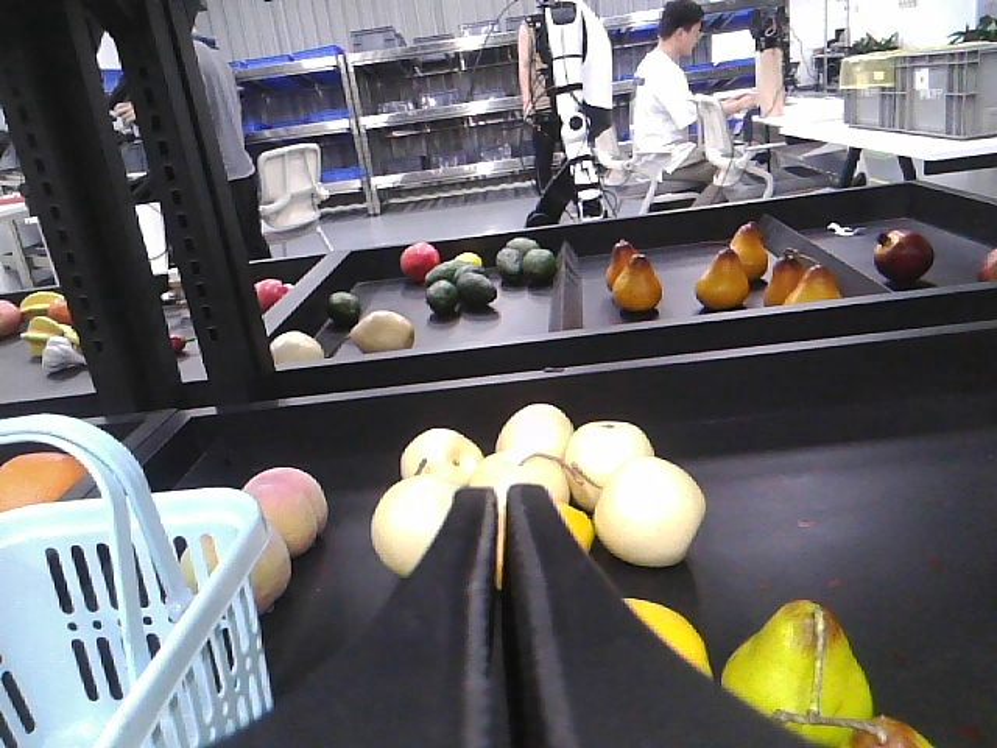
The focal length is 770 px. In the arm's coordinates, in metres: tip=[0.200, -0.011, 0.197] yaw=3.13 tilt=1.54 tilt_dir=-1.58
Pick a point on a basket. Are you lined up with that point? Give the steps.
Basket: pixel (178, 653)
Spot straight below the gripper: below the picture
Offset right in the picture ≈ -0.148 m
Offset up in the picture ≈ 0.160 m
Picture right, in the arm's axes = (cos(yaw), sin(yaw)) = (cos(3.13), sin(3.13)) = (-1.000, 0.012)
Picture up, in the arm's axes = (-sin(yaw), cos(yaw)) = (-0.012, -1.000)
Move = offset right × picture right + offset up × picture up = -0.148 × (-1.000, 0.012) + 0.160 × (-0.012, -1.000) = (0.146, -0.162) m
Target = tip + move = (0.200, -0.011) + (0.146, -0.162) = (0.346, -0.173) m
Length of the move = √(0.146² + (-0.162)²) = 0.218 m
Lined up (within 0.02 m)? 0.218 ≥ 0.02, so no
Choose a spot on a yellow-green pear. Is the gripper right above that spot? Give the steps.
Yellow-green pear: pixel (798, 666)
Spot straight below the gripper: below the picture
Offset right in the picture ≈ 0.138 m
Offset up in the picture ≈ 0.198 m
Picture right, in the arm's axes = (cos(yaw), sin(yaw)) = (cos(3.13), sin(3.13)) = (-1.000, 0.012)
Picture up, in the arm's axes = (-sin(yaw), cos(yaw)) = (-0.012, -1.000)
Move = offset right × picture right + offset up × picture up = 0.138 × (-1.000, 0.012) + 0.198 × (-0.012, -1.000) = (-0.140, -0.196) m
Target = tip + move = (0.200, -0.011) + (-0.140, -0.196) = (0.060, -0.207) m
Length of the move = √((-0.140)² + (-0.196)²) = 0.241 m
Lined up (within 0.02 m)? 0.241 ≥ 0.02, so no
